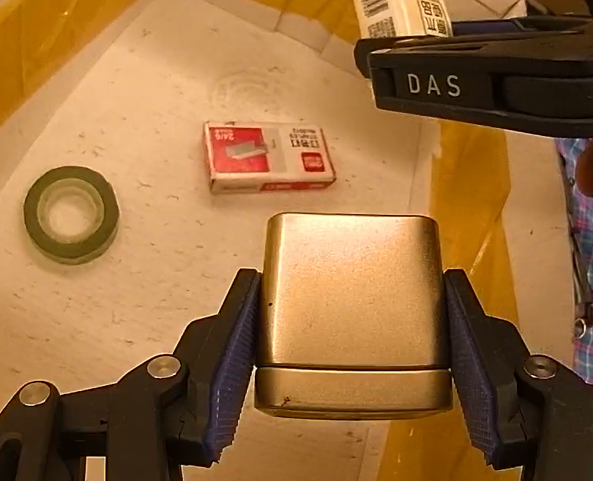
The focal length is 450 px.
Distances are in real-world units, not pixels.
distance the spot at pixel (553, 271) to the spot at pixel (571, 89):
7.9 cm
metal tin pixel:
(353, 308)
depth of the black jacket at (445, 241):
no black jacket in this image
